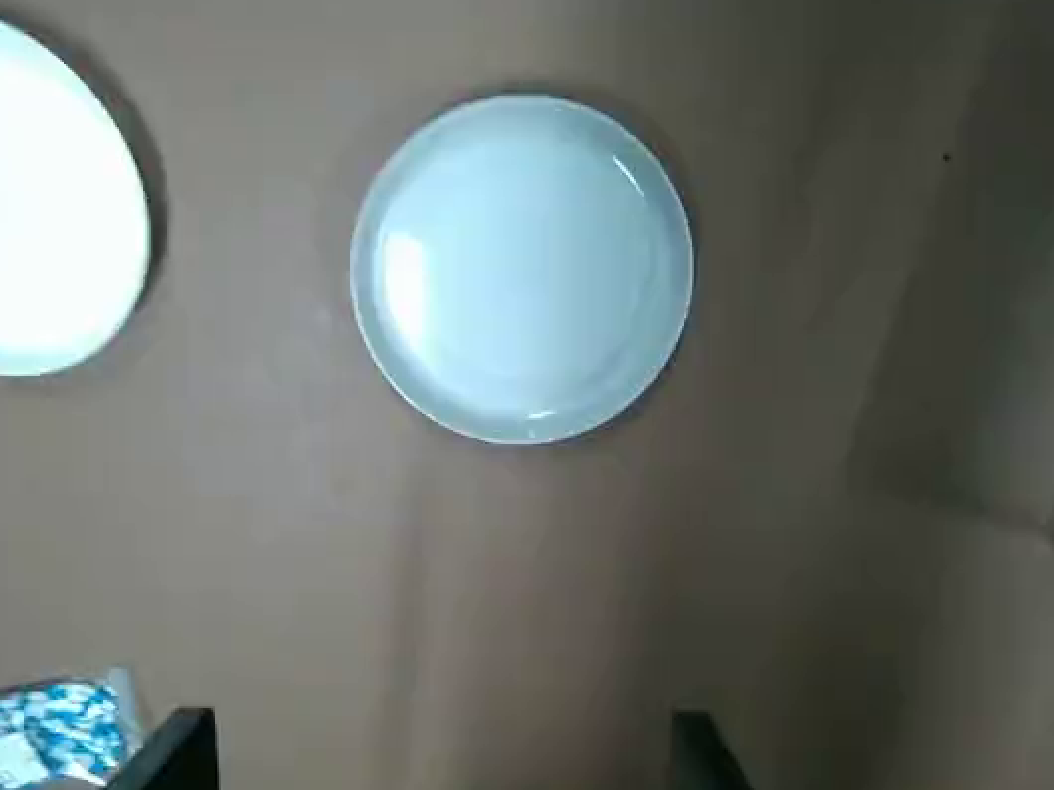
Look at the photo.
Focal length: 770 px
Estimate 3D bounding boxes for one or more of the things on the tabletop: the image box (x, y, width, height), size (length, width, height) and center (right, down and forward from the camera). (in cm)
1. white plate: [352, 96, 342, 348]; [18.0, 17.9, 1.6]; [-0.3, -6.4, 43.5] cm

